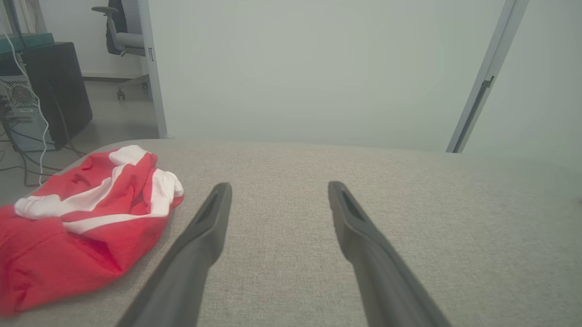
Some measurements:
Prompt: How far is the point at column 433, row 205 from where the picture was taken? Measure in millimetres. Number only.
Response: 328

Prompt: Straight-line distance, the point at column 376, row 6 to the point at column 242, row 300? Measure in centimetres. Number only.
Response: 74.6

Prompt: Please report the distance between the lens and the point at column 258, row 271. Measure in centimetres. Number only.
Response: 22.1

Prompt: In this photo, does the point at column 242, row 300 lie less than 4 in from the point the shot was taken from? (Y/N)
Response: N

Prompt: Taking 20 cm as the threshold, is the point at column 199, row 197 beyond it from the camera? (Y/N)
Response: Y

